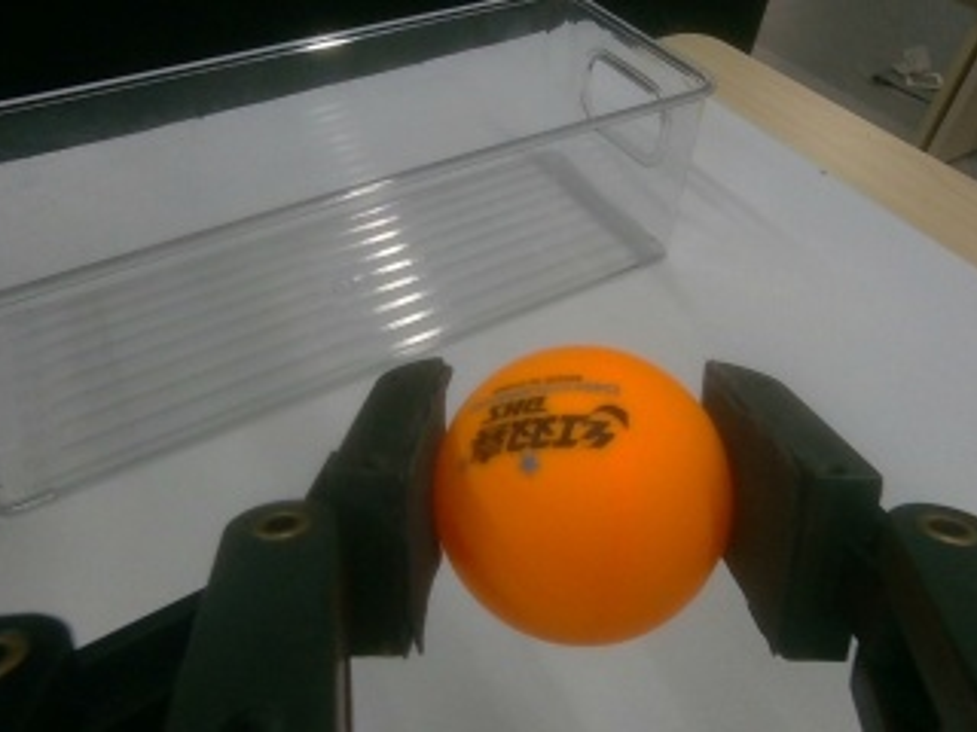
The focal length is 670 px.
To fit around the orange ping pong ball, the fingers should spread 4 cm.
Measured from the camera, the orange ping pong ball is 7 cm away.
